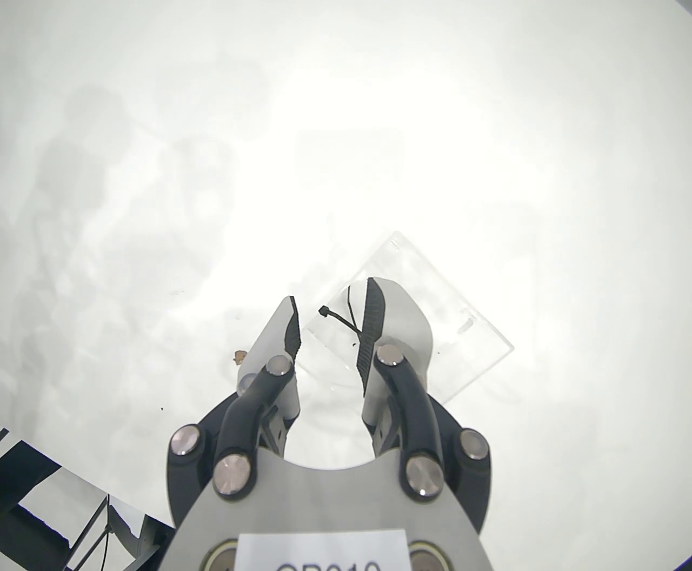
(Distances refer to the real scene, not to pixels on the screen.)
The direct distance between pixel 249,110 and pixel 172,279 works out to 0.13 m.
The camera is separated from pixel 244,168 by 0.17 m.
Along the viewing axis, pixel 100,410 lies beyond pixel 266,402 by 0.15 m.
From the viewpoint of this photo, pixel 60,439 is 0.24 m away.
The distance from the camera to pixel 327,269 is 0.19 m.
